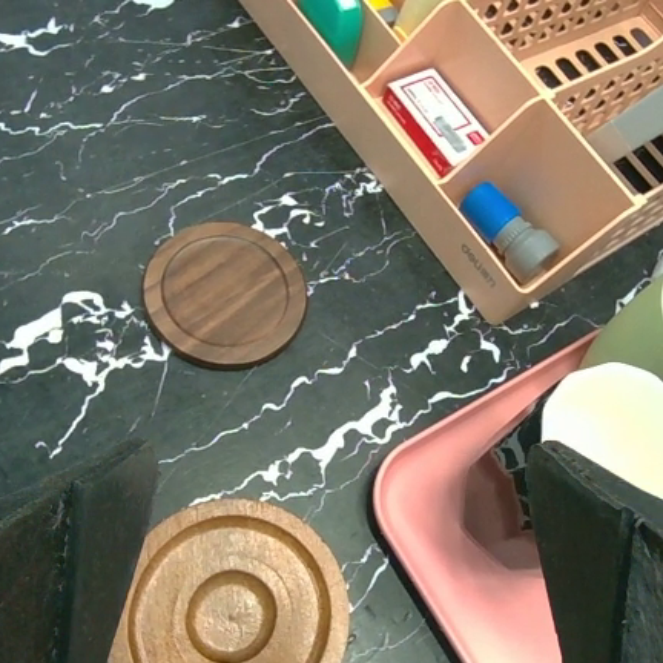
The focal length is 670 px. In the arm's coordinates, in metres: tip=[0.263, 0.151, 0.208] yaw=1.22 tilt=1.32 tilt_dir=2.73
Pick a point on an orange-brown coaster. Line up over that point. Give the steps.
Orange-brown coaster: pixel (234, 628)
Going straight down, the gripper lands at: (259, 576)
Offset right in the picture ≈ -0.010 m
Offset up in the picture ≈ -0.024 m
Picture right, in the arm's axes = (cos(yaw), sin(yaw)) = (cos(1.22), sin(1.22)) = (0.344, 0.939)
Picture up, in the arm's axes = (-sin(yaw), cos(yaw)) = (-0.939, 0.344)
Move = offset right * picture right + offset up * picture up = -0.010 * (0.344, 0.939) + (-0.024) * (-0.939, 0.344) = (0.019, -0.018) m
Goal = tip + move = (0.263, 0.151) + (0.019, -0.018) = (0.282, 0.133) m
Distance to move = sqrt(0.019^2 + (-0.018)^2) = 0.026 m
Lined up to begin with (within 0.02 m)? 0.026 >= 0.02, so no
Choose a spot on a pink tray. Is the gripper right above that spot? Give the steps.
Pink tray: pixel (445, 502)
Going straight down, the gripper lands at: (259, 576)
Offset right in the picture ≈ 0.096 m
Offset up in the picture ≈ 0.040 m
Picture right, in the arm's axes = (cos(yaw), sin(yaw)) = (cos(1.22), sin(1.22)) = (0.344, 0.939)
Picture up, in the arm's axes = (-sin(yaw), cos(yaw)) = (-0.939, 0.344)
Move = offset right * picture right + offset up * picture up = 0.096 * (0.344, 0.939) + 0.040 * (-0.939, 0.344) = (-0.005, 0.104) m
Goal = tip + move = (0.263, 0.151) + (-0.005, 0.104) = (0.258, 0.255) m
Distance to move = sqrt((-0.005)^2 + 0.104^2) = 0.104 m
Lined up (within 0.02 m)? 0.104 >= 0.02, so no
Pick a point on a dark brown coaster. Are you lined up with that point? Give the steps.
Dark brown coaster: pixel (224, 277)
Going straight down, the gripper lands at: (259, 576)
Offset right in the picture ≈ -0.030 m
Offset up in the picture ≈ 0.160 m
Picture right, in the arm's axes = (cos(yaw), sin(yaw)) = (cos(1.22), sin(1.22)) = (0.344, 0.939)
Picture up, in the arm's axes = (-sin(yaw), cos(yaw)) = (-0.939, 0.344)
Move = offset right * picture right + offset up * picture up = -0.030 * (0.344, 0.939) + 0.160 * (-0.939, 0.344) = (-0.161, 0.027) m
Goal = tip + move = (0.263, 0.151) + (-0.161, 0.027) = (0.102, 0.178) m
Distance to move = sqrt((-0.161)^2 + 0.027^2) = 0.163 m
Lined up (within 0.02 m)? 0.163 >= 0.02, so no
